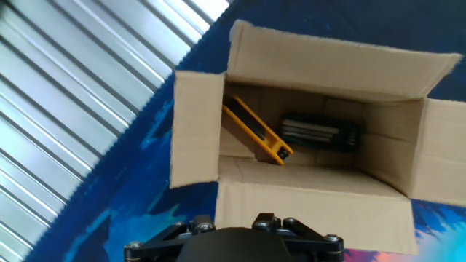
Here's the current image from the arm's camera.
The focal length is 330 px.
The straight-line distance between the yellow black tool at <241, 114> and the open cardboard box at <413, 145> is 8 inches.
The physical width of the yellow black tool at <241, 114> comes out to 1 inch.
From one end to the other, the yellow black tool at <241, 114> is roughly 4 inches.
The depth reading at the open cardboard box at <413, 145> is 14 inches.
